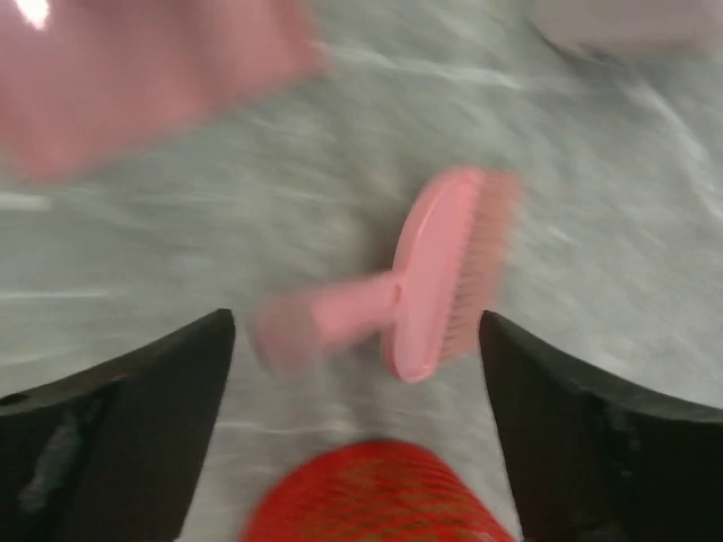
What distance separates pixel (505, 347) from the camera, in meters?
0.123 m or so.

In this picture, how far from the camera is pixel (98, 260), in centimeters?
Roughly 22.3 cm from the viewpoint.

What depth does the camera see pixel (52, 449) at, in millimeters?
I'd say 68 mm.

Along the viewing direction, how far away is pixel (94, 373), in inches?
Pixel (94, 373) sits about 3.7 in away.

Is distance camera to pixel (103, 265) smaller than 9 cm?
no

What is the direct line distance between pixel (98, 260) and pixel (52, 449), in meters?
Best guess: 0.181 m.

